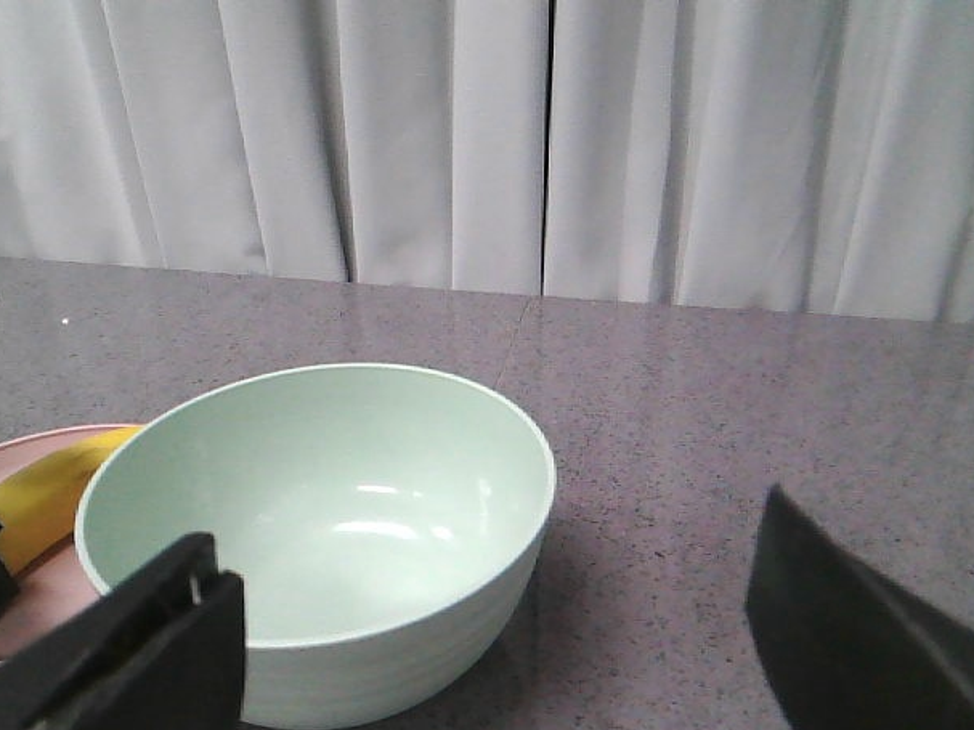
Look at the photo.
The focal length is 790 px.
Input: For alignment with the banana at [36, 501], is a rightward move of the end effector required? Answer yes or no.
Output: no
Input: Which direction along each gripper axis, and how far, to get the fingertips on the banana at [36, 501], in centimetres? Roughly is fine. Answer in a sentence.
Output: Using the gripper's own axes, the move from the fingertips to the banana at [36, 501] is 24 centimetres to the left, 15 centimetres down and 27 centimetres forward.
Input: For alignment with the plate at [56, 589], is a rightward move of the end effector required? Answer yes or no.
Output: no
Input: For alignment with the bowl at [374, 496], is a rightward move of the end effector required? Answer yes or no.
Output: no
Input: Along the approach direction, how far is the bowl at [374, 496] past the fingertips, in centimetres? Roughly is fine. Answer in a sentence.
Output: Only counting the approach direction, the bowl at [374, 496] is forward of the fingertip plane by 28 centimetres.
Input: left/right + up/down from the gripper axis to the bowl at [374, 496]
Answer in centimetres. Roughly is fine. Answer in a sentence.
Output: The alignment correction needed for the bowl at [374, 496] in the tool frame is 6 centimetres to the left and 15 centimetres down.
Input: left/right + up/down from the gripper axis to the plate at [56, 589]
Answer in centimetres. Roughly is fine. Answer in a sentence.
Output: In the gripper frame, pointing the fingers straight at the plate at [56, 589] calls for a shift of 22 centimetres to the left and 18 centimetres down.
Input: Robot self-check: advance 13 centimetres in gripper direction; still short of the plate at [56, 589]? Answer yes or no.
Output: yes
